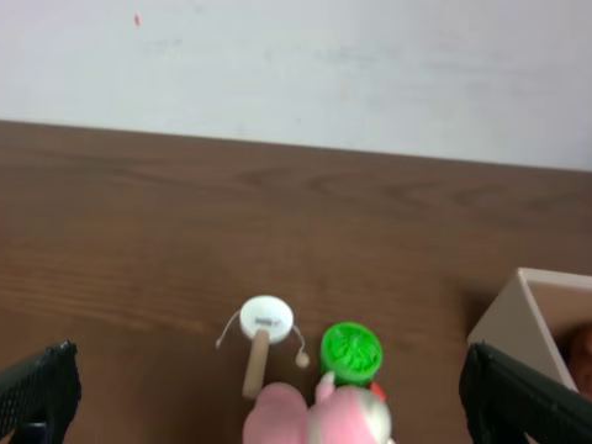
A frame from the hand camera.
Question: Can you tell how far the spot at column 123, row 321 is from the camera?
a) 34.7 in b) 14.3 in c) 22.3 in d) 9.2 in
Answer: b

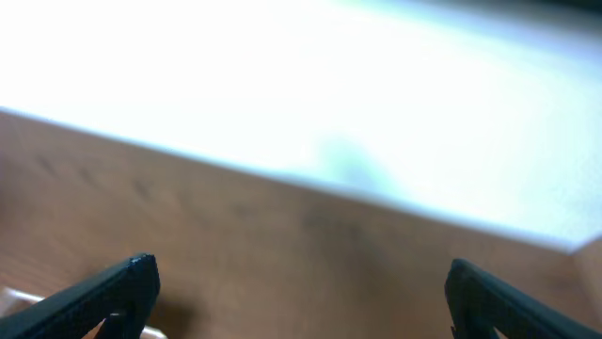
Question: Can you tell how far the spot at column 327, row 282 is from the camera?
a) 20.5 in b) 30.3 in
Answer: a

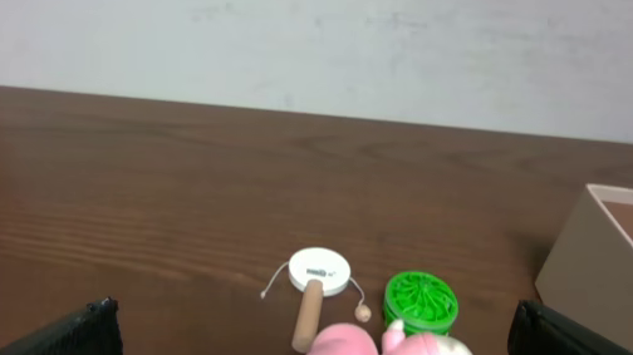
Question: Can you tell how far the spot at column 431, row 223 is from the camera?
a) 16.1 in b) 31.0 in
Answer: a

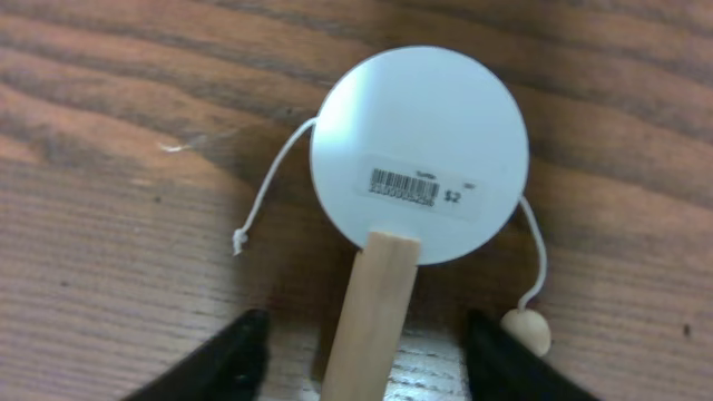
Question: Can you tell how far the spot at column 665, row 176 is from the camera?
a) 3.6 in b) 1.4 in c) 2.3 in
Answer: a

